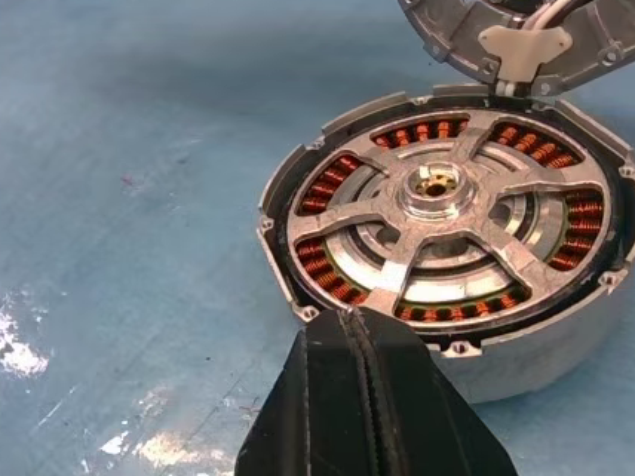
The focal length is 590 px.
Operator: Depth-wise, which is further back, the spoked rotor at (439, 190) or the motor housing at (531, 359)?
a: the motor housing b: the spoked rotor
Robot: b
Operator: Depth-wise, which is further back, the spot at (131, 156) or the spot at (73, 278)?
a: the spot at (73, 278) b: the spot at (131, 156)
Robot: b
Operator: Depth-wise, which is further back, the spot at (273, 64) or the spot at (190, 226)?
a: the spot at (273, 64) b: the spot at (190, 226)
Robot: a
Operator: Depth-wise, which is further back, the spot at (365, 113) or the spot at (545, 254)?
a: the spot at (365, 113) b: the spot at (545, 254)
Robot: a
